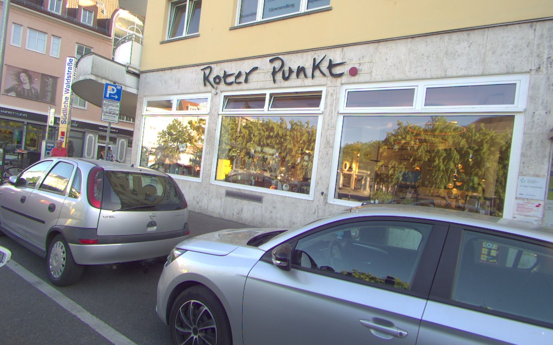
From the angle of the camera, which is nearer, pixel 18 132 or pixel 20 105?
pixel 20 105

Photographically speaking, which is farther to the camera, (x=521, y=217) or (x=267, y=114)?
(x=267, y=114)

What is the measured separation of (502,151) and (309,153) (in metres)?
17.4

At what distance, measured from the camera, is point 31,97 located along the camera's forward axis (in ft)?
70.8

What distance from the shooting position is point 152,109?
10.3m

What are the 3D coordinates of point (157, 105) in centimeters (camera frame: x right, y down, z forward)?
(-444, -265, 1049)

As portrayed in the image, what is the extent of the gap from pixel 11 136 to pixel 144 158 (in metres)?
24.5

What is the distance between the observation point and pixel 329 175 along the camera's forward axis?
6443 millimetres

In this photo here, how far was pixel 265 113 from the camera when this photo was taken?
7.34m

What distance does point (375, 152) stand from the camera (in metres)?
11.2

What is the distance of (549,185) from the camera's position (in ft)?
15.0

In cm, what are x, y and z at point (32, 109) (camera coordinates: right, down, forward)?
(-1867, -524, 2168)

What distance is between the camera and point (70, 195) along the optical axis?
3.37m

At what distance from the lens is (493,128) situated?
839 cm

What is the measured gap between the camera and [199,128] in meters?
15.8

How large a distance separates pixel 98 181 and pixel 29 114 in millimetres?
25192

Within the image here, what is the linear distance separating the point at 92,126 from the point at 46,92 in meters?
3.74

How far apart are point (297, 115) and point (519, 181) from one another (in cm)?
444

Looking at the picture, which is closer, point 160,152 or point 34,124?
point 160,152

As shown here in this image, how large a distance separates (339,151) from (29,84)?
2587cm

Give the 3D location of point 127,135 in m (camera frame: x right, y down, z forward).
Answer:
(-13.62, -3.92, 25.71)

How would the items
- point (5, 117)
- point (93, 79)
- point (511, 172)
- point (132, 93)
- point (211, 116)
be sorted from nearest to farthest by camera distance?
point (511, 172) → point (211, 116) → point (93, 79) → point (132, 93) → point (5, 117)

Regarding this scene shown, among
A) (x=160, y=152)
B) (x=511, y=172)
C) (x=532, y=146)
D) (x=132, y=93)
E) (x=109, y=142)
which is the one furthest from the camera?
(x=109, y=142)
